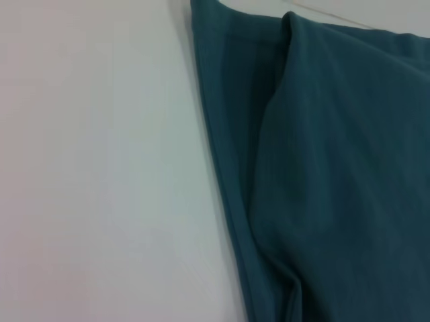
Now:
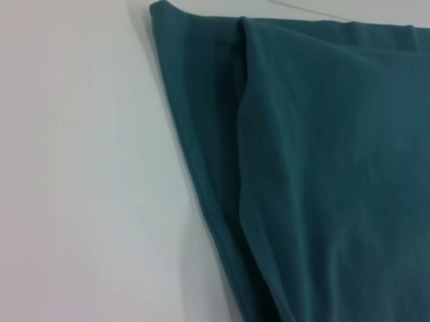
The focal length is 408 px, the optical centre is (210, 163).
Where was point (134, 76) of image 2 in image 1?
[166, 75]
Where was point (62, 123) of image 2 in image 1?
[83, 121]
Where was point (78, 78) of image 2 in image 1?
[105, 73]
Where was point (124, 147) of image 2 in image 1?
[148, 153]
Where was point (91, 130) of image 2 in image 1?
[114, 130]
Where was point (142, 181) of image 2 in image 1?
[164, 192]
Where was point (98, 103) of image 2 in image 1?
[124, 102]
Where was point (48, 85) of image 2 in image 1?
[72, 78]
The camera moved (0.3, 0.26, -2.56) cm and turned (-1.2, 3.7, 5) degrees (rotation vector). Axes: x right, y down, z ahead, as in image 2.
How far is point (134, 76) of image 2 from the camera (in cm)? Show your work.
Match in image 1: (166, 75)
Lens distortion: small
Without the rotation = (166, 75) rotated by (1.2, -3.7, -5) degrees = (131, 71)
Disparity in y = 71 - 76 = -5 px, too small to triangulate
Estimated depth ≈ 25.5 cm
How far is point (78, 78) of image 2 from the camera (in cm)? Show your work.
Match in image 1: (105, 73)
Lens distortion: small
Without the rotation = (105, 73) rotated by (1.2, -3.7, -5) degrees = (68, 73)
Disparity in x = 68 - 78 = -10 px
Pixels from centre = 68 - 210 = -142 px
Depth = (focal length · move right - pixels from centre · move ahead) / disparity = (408 · 0.3 - (-142) · (-2.56)) / (-10) = (122.4 - 363.52) / (-10) = -241.12 / (-10) = 24.1 cm
